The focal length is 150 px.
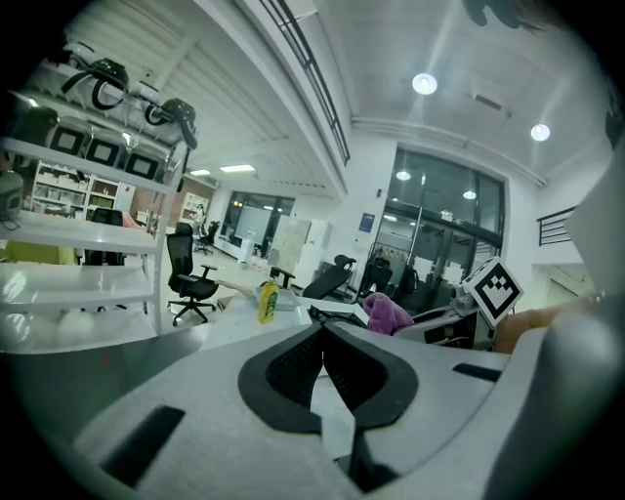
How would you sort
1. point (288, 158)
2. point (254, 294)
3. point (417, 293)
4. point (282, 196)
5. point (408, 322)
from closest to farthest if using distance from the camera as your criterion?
point (408, 322)
point (254, 294)
point (288, 158)
point (417, 293)
point (282, 196)

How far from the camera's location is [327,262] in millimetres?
3630

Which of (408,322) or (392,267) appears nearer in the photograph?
(408,322)

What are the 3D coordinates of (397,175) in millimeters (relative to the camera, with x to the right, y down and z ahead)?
(2155, -2069, 3500)

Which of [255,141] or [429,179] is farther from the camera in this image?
[429,179]

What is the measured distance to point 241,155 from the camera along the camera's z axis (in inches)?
100.25

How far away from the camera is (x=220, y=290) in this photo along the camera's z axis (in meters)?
2.342

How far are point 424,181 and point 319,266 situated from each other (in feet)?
11.859

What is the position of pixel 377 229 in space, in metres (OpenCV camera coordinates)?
(1.393, -0.522, 3.364)

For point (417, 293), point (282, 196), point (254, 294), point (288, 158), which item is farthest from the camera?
point (282, 196)

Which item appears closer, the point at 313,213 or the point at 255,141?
the point at 255,141

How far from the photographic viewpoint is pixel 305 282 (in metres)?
3.327

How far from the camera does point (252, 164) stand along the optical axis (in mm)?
3279

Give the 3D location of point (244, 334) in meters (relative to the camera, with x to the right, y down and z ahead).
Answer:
(-0.224, 0.253, 0.384)

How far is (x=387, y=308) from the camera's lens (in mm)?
207

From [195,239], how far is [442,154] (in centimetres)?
777.4

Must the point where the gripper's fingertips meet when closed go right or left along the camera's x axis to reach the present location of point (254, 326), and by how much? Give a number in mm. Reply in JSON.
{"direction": "left", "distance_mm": 223}

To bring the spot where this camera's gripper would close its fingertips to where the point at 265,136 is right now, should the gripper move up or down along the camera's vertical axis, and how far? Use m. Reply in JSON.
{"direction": "up", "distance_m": 2.058}

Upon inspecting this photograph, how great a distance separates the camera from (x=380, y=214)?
11.059ft

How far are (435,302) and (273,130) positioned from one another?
4894 mm

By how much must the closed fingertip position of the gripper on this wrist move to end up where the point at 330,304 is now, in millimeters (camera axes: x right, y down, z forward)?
(59, 257, 717)

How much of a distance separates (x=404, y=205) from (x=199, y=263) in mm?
5420

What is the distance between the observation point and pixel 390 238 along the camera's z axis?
3418mm

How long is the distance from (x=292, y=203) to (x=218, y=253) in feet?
10.318

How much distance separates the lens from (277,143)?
7.066ft

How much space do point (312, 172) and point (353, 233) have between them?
174.9 cm

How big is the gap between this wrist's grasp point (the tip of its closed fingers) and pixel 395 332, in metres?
0.152
